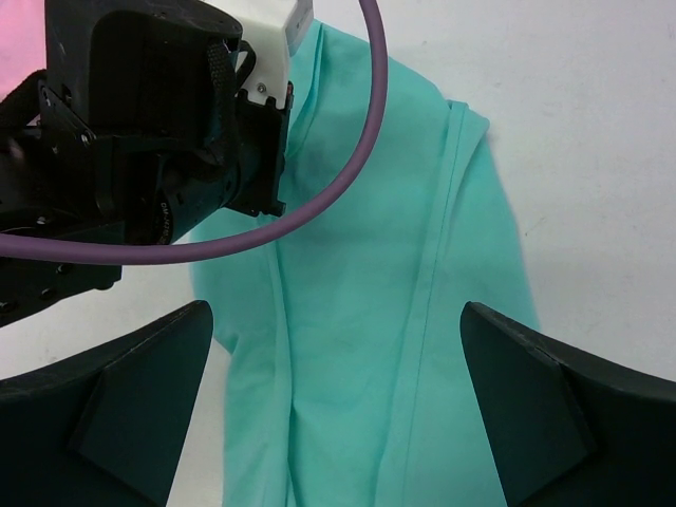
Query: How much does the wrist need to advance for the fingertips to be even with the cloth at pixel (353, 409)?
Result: 3.1 cm
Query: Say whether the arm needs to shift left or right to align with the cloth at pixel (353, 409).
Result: right
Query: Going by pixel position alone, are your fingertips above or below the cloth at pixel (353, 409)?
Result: above
